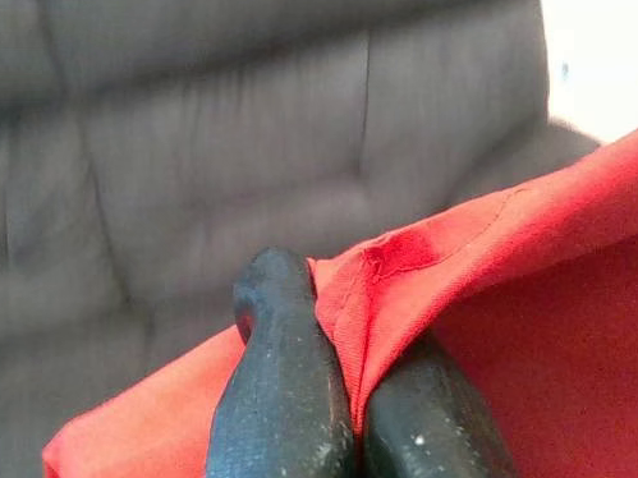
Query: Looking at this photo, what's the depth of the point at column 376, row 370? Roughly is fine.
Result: 6 centimeters
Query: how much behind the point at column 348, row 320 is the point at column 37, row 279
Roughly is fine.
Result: 66 centimeters
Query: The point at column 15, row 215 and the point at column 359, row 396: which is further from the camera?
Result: The point at column 15, row 215
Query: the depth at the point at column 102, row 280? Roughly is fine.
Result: 76 centimeters
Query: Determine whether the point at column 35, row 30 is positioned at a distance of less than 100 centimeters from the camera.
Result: Yes
